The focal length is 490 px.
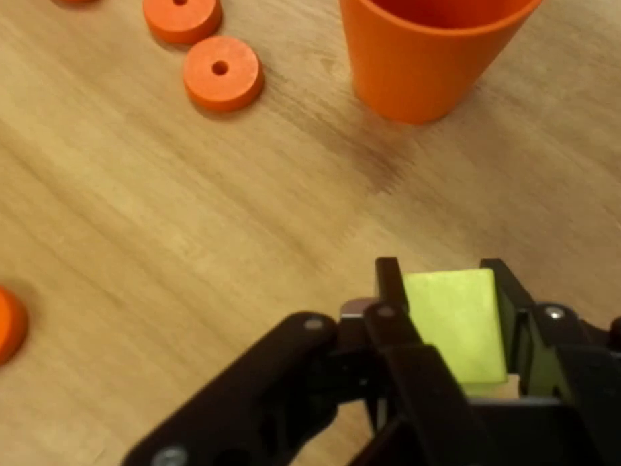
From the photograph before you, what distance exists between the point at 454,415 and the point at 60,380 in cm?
19.0

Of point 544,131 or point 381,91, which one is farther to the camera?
point 544,131

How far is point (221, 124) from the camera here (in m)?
0.24

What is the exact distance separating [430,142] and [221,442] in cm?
18.4

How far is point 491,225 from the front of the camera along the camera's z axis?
22.3 cm

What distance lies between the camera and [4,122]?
246 millimetres

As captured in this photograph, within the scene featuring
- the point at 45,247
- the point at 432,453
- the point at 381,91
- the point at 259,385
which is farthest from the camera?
the point at 45,247

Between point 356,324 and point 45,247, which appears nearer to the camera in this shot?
point 356,324

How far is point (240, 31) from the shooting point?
0.25 m

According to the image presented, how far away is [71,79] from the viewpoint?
9.82 inches

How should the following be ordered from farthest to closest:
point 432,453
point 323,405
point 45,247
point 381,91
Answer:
1. point 45,247
2. point 381,91
3. point 323,405
4. point 432,453

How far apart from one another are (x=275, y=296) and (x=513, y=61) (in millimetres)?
167

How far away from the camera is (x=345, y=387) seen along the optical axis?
12.0 cm

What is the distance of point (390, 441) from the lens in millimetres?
85

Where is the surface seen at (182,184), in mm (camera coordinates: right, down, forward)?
(-59, -23, 234)

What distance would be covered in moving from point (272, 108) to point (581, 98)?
15.3 cm

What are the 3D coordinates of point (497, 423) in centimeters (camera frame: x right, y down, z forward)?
(3.4, 3.5, 8.7)

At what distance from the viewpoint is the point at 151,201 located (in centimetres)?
23.3

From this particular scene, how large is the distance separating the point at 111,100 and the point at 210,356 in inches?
5.19

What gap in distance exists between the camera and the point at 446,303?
0.488 ft

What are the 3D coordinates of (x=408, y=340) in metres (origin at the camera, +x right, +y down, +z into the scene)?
(0.022, 0.024, 0.110)

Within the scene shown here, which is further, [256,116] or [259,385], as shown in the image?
[256,116]

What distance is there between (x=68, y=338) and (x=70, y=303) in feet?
0.05
